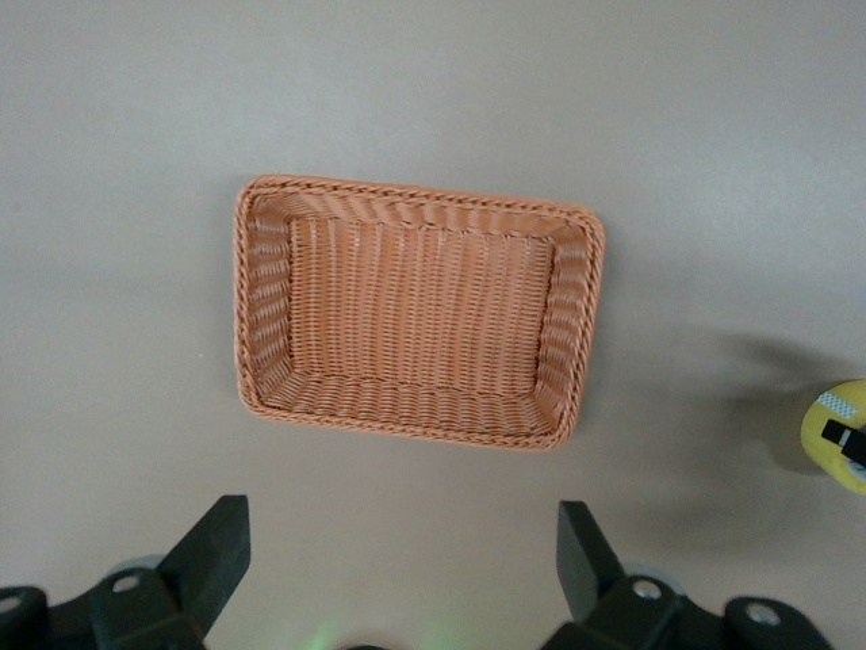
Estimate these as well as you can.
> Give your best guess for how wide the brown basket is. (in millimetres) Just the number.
243
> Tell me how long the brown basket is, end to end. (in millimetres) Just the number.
346
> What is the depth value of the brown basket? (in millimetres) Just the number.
563
